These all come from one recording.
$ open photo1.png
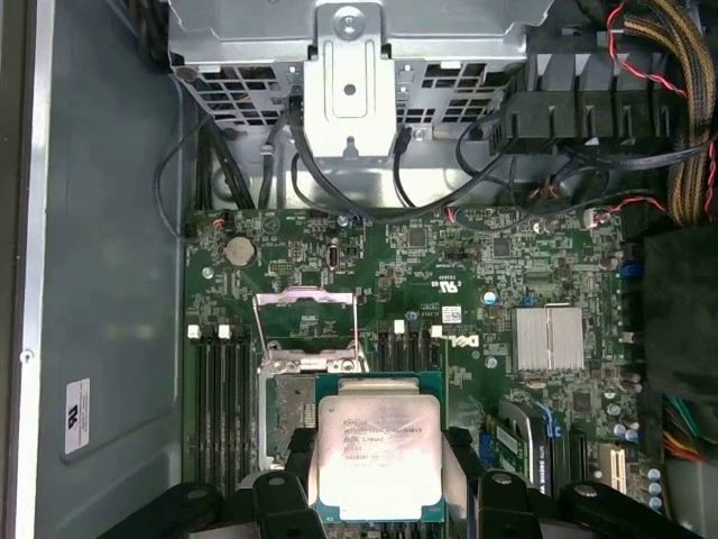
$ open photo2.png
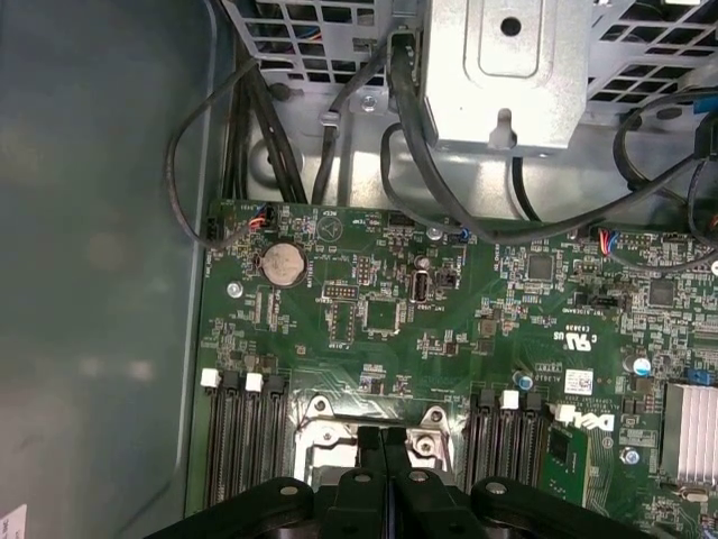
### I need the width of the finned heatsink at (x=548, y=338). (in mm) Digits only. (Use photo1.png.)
45

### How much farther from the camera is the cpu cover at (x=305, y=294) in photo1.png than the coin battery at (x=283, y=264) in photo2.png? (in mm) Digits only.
92

